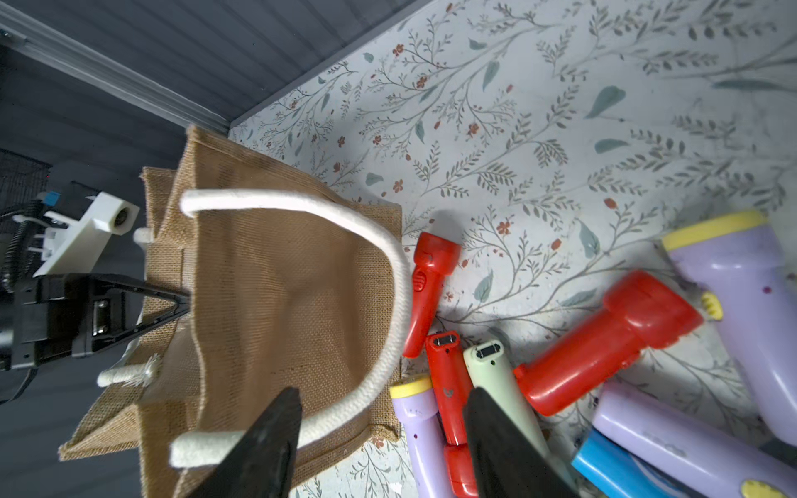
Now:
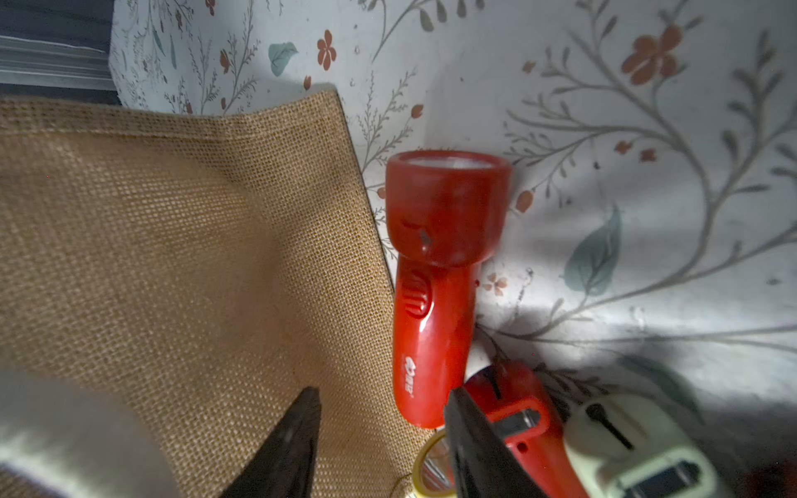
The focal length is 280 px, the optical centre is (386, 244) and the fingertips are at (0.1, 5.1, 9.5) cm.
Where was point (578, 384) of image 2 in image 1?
[473, 343]
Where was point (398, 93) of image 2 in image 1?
[425, 212]
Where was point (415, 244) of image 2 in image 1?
[425, 262]
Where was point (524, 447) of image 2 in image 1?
[448, 350]
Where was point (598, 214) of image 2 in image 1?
[486, 272]
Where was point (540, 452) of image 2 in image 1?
[453, 355]
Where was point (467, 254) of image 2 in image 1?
[441, 269]
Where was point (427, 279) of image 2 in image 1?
[425, 278]
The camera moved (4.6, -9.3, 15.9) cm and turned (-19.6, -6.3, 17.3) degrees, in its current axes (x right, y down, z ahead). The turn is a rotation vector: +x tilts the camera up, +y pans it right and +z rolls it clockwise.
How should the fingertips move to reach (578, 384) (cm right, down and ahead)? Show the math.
In image 1: (473, 343)
Lens distortion: small
Corrected for the turn = (473, 343) rotated by (19.6, 6.3, -17.3) degrees = (515, 212)
Shift in y = 212 - 384 = -172 px
Pixels from centre = 212 - 244 = -32 px
Depth = (focal length · move down - pixels from centre · move ahead) / shift = (280 · (-9.3) - (-32) · 15.9) / (-172) = (-2604 - (-508.8)) / (-172) = -2095.2 / (-172) = 12.2 cm
Right of the camera ≈ 8.4 cm
Down from the camera ≈ 5.7 cm
From the fingertips = (right, down, depth) - fingertips = (8.4, 5.7, 12.2) - (0.1, 5.1, 9.5) = (8.3, 0.6, 2.7) cm
Between the fingers? no
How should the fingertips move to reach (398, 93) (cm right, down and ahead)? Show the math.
In image 1: (425, 212)
Lens distortion: small, but non-square pixels can throw off triangulation
Depth by eye ≈ 13.3 cm
Right of the camera ≈ 0.6 cm
Down from the camera ≈ -6.7 cm
From the fingertips = (right, down, depth) - fingertips = (0.6, -6.7, 13.3) - (0.1, 5.1, 9.5) = (0.5, -11.8, 3.8) cm
Between the fingers? no
